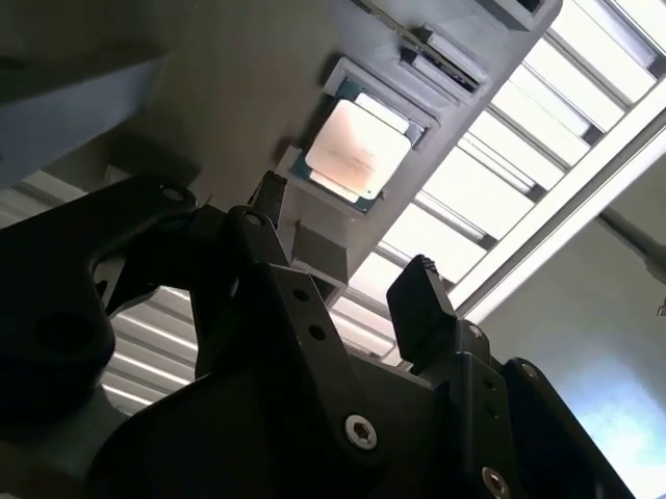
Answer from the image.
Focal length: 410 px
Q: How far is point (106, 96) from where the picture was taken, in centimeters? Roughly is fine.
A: Roughly 15 centimeters.
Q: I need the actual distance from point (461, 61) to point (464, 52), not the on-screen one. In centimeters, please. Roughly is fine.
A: Roughly 2 centimeters.
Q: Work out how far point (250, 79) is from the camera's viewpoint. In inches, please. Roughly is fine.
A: Roughly 8 inches.
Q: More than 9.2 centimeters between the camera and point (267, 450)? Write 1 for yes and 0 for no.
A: 0
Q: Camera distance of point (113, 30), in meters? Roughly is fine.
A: Roughly 0.19 meters.
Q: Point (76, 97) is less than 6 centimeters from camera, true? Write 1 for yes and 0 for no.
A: 0
